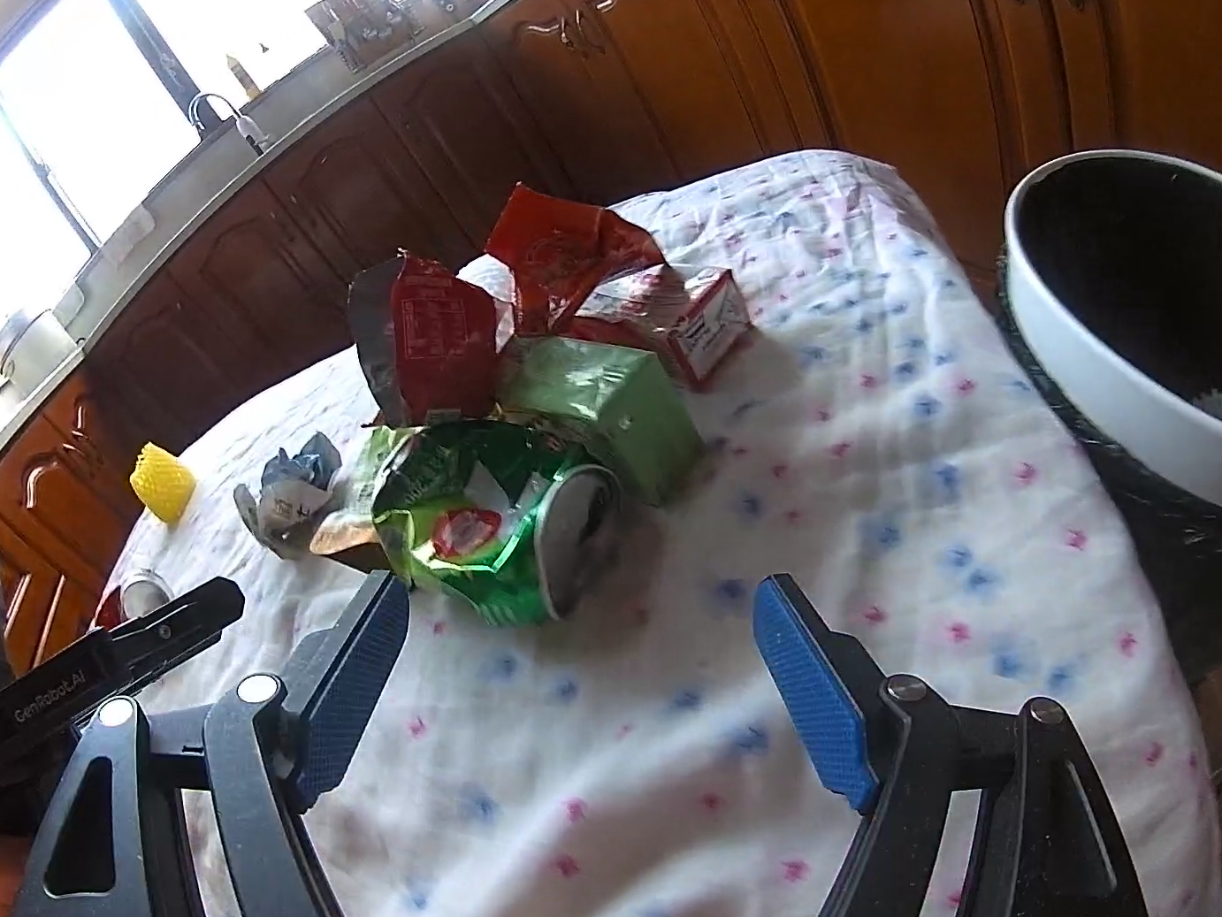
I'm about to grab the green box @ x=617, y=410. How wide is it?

Around 1.4 inches.

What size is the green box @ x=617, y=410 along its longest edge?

Around 3.4 inches.

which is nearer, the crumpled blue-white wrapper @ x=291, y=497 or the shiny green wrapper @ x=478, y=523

The shiny green wrapper.

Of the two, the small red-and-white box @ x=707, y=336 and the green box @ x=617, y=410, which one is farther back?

The small red-and-white box.

